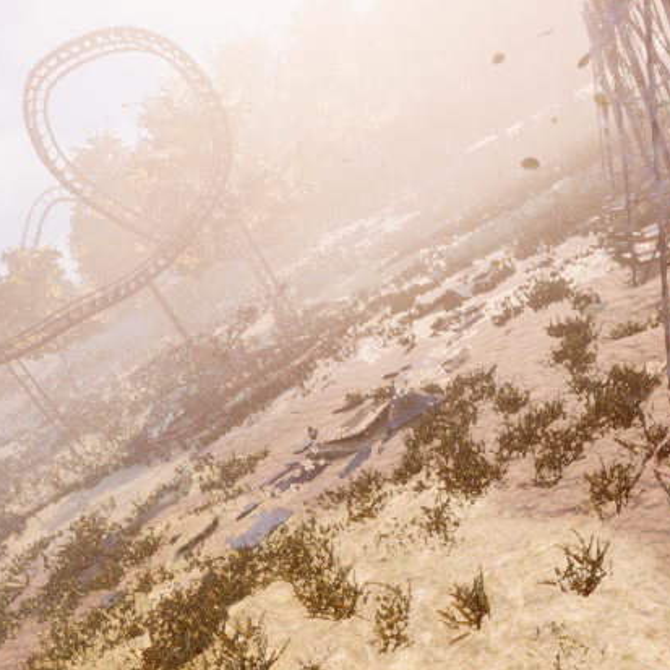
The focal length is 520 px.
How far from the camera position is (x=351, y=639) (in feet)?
22.9

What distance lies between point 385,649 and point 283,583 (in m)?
3.19

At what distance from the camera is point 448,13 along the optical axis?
66.0 metres

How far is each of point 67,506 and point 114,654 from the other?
20784 mm

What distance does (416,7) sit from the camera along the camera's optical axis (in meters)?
72.8

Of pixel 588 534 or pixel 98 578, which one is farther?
pixel 98 578

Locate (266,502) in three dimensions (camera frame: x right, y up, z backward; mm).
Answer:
(-1803, -4466, -13225)

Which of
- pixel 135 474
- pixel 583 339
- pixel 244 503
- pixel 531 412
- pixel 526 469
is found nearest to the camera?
pixel 526 469

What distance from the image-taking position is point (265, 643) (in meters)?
7.48

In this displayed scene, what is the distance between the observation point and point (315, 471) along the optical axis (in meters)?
13.4

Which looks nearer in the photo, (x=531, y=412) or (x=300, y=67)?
(x=531, y=412)

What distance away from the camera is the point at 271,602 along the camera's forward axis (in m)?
8.57

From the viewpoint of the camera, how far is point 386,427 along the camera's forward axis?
45.2ft

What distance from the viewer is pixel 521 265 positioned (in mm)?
23074

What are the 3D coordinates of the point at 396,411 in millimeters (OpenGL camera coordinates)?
(1647, -2118, -13767)

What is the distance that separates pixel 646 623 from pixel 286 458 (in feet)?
38.3

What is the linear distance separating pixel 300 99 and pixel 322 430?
71.2 m

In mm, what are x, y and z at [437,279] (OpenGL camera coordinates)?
(5830, 2926, -30408)

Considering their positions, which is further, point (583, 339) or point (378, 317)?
point (378, 317)

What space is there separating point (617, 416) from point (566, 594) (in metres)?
3.64

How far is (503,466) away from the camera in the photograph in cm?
914

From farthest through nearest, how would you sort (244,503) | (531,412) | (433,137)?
(433,137) → (244,503) → (531,412)

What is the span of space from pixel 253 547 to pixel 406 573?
15.3 feet
